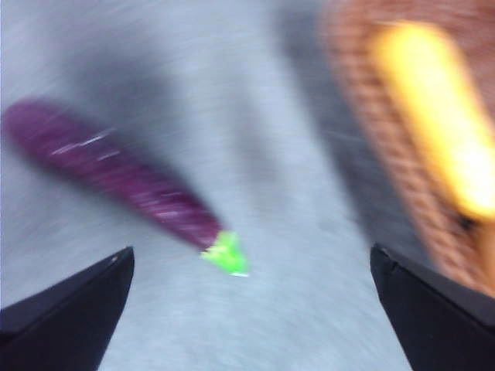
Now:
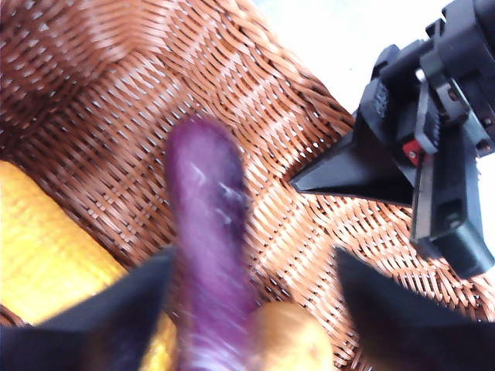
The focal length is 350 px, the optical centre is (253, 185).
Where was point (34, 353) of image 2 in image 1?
on the gripper
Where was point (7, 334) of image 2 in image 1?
on the gripper
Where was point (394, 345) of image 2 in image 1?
on the gripper
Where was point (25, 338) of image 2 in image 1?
on the gripper
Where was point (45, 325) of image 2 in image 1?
on the gripper
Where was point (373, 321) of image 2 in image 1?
on the gripper
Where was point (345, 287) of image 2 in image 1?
on the gripper
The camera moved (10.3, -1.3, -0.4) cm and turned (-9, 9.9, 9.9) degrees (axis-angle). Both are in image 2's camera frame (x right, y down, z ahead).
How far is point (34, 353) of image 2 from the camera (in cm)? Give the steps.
In image 1: it moves with the camera, so can't triangulate
Depth: about 5.2 cm
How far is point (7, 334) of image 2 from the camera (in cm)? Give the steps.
In image 1: it moves with the camera, so can't triangulate
Depth: about 5.7 cm
